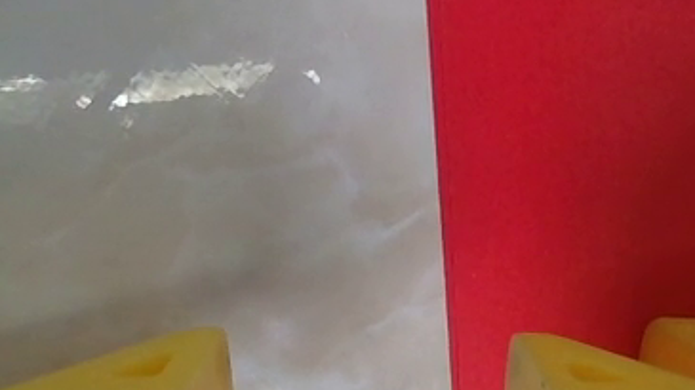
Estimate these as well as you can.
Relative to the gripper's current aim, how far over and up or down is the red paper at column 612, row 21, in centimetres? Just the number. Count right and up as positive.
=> [4.8, 2.0]
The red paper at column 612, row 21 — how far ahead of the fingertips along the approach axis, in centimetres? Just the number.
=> 7.0
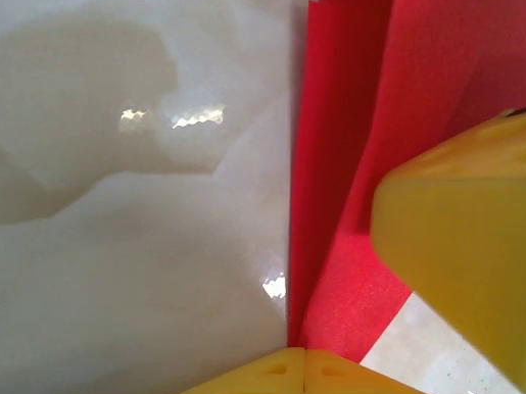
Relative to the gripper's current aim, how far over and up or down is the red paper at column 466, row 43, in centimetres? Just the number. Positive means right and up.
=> [4.0, 6.9]
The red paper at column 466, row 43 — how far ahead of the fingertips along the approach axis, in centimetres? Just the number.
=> 4.1
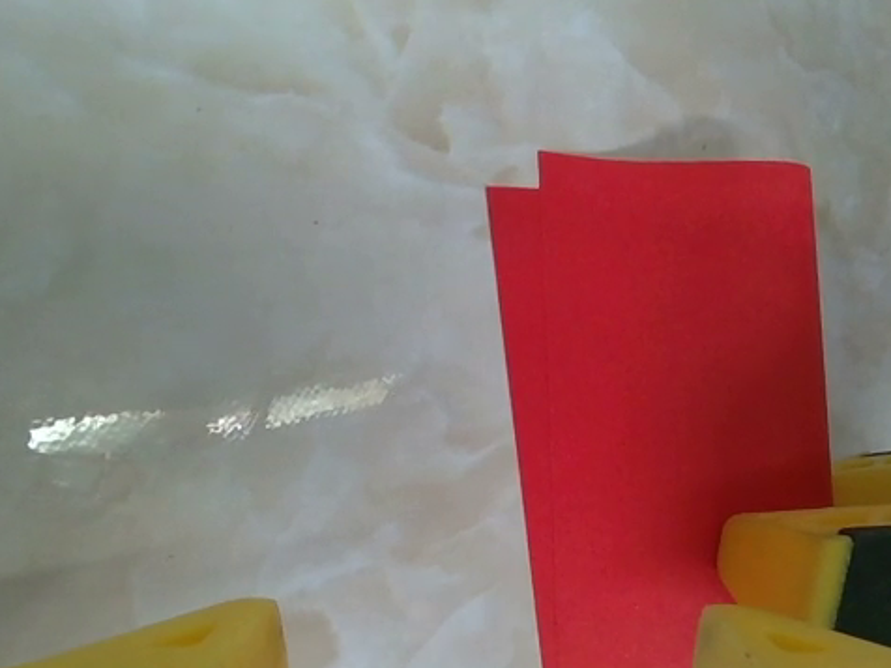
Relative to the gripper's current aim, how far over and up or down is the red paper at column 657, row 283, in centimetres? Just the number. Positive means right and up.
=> [4.1, 1.1]
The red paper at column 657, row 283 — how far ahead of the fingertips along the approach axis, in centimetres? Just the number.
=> 10.3
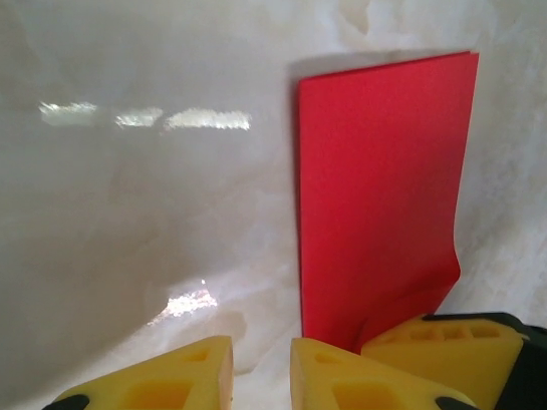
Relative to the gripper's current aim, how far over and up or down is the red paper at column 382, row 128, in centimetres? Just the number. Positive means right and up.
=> [4.0, 3.9]
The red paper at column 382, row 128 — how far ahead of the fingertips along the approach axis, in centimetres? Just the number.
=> 6.2
